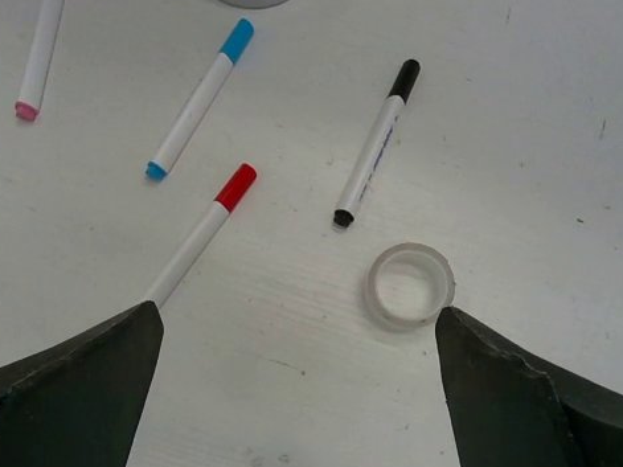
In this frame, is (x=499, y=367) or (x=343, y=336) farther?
(x=343, y=336)

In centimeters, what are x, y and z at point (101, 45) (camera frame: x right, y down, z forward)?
(-13.9, -12.3, 34.8)

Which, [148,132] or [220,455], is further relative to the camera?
[148,132]

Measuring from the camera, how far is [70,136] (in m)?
0.329

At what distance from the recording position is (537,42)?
14.35 inches

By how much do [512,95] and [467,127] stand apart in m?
0.041

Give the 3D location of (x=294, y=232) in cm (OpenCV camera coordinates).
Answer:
(-1.1, -0.1, 31.9)

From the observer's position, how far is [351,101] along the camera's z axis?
1.132 ft

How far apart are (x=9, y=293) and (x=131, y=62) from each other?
0.164 meters

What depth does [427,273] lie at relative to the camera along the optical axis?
0.303 m

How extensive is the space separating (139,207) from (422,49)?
0.215 meters

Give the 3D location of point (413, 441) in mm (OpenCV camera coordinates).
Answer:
(58, 118, 288)

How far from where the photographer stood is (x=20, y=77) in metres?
0.339

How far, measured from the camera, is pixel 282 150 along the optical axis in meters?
0.333

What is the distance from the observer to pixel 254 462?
28.1 cm

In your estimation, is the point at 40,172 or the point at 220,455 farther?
the point at 40,172

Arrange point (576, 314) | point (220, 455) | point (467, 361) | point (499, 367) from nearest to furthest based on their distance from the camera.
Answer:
point (499, 367) < point (467, 361) < point (220, 455) < point (576, 314)

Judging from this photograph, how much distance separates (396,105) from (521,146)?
88 millimetres

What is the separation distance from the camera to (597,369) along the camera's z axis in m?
0.304

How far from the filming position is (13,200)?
1.038 feet

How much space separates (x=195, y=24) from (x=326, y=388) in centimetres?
25.3

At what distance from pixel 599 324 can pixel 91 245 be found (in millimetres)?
313

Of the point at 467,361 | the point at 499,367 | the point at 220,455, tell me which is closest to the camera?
the point at 499,367
